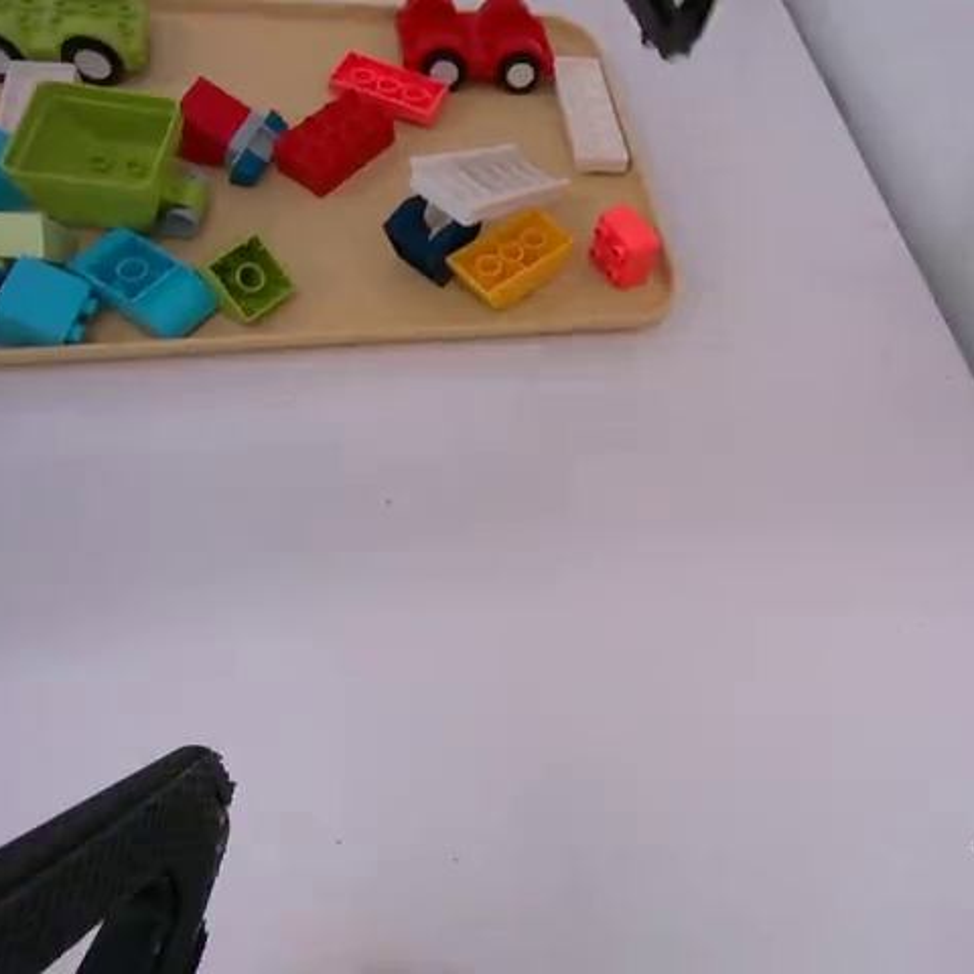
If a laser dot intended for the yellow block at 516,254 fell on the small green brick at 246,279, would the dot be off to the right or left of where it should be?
Left.

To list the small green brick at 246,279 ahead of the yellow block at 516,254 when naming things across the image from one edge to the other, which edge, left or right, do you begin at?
Left.

